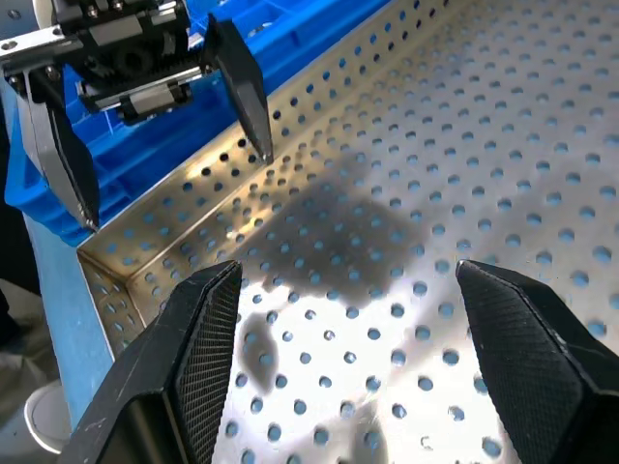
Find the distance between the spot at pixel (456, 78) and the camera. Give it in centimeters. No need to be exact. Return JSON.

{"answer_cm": 24}

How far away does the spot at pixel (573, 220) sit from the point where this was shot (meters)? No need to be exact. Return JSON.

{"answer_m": 0.17}

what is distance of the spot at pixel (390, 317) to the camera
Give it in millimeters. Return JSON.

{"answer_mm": 168}

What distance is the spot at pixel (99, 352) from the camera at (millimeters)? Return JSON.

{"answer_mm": 204}

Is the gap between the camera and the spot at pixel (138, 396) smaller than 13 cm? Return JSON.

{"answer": true}

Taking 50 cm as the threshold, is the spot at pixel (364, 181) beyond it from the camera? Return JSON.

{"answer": false}

